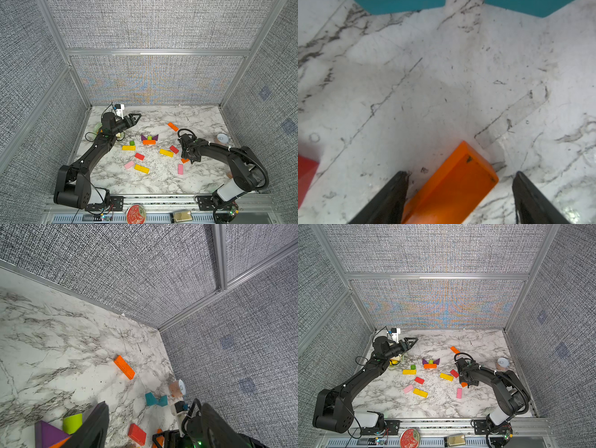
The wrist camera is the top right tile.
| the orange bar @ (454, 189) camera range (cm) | 8.5 |
